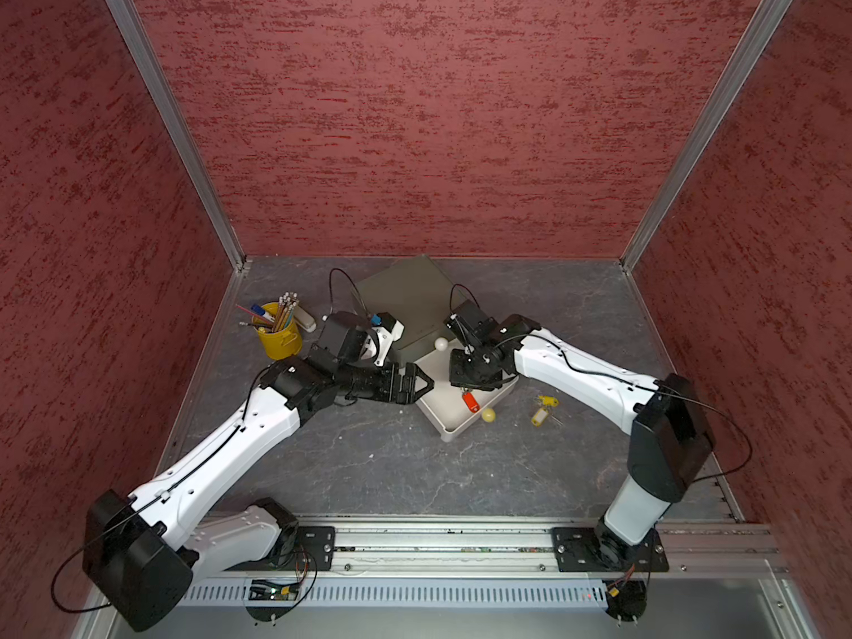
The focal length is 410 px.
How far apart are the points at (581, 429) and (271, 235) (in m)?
0.97
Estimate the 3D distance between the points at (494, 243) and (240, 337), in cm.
75.9
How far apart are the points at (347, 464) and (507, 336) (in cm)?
47.6
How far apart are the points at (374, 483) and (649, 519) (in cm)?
49.0
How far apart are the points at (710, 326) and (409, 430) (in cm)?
73.2
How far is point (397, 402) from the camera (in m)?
0.65
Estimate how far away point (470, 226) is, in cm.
118.0
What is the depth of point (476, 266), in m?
1.23
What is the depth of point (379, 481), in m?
0.84
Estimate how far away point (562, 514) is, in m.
0.80
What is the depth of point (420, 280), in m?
0.90
